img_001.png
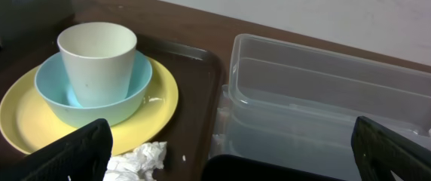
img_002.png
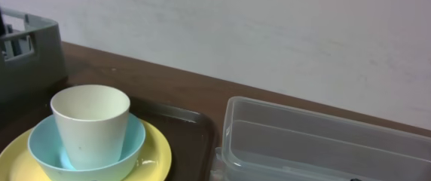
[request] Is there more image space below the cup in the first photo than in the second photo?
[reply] yes
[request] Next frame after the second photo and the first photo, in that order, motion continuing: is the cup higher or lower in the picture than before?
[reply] higher
